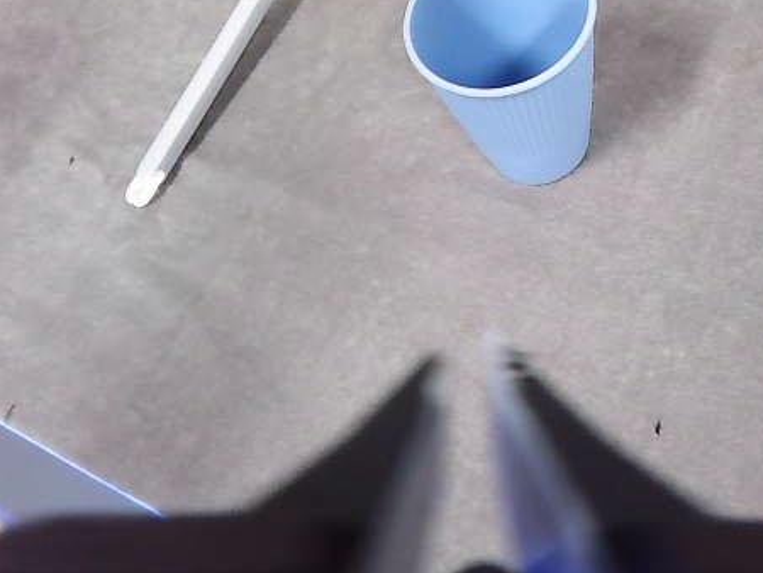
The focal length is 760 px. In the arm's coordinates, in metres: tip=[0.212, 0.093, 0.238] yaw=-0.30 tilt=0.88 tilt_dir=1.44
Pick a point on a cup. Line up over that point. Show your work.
Cup: pixel (499, 24)
Where the gripper would land: (575, 528)
Offset right in the picture: about -0.019 m
Offset up in the picture: about 0.227 m
Picture right, in the arm's axes = (cos(yaw), sin(yaw)) = (cos(-0.30), sin(-0.30)) = (0.955, -0.296)
Picture up, in the arm's axes = (-sin(yaw), cos(yaw)) = (0.296, 0.955)
Move = offset right * picture right + offset up * picture up = -0.019 * (0.955, -0.296) + 0.227 * (0.296, 0.955) = (0.049, 0.222) m
Goal = tip + move = (0.212, 0.093) + (0.049, 0.222) = (0.261, 0.315) m
Length of the move = sqrt(0.049^2 + 0.222^2) = 0.227 m
Lined up before moving (within 0.02 m)? 0.227 >= 0.02, so no
